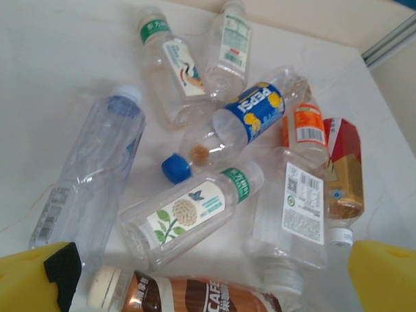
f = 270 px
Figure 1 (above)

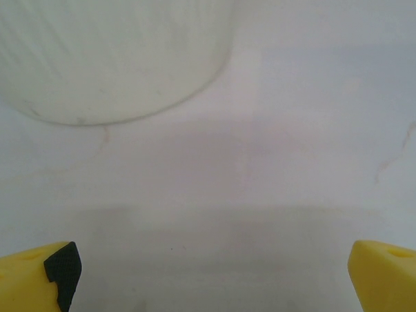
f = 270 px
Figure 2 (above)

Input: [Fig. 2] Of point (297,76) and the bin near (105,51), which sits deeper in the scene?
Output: Point (297,76)
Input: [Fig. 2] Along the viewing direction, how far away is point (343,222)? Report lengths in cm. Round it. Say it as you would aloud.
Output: Fifteen centimetres
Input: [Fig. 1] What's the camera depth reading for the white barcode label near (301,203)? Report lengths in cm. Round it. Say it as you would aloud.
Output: Thirty-one centimetres
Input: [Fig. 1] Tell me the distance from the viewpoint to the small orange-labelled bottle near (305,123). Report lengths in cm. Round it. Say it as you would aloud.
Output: Thirty-seven centimetres
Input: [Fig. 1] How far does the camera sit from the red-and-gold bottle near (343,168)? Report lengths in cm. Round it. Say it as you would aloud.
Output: Thirty-six centimetres
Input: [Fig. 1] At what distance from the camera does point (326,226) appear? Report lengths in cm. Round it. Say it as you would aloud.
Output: Thirty-two centimetres
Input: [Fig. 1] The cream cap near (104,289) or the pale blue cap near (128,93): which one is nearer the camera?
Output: The cream cap
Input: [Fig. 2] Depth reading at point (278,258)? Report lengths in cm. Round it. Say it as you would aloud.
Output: Fourteen centimetres
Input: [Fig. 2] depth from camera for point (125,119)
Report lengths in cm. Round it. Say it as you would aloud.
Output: Twenty centimetres
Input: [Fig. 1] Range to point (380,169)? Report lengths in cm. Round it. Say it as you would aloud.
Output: Fifty-one centimetres
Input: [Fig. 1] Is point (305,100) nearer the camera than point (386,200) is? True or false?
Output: True
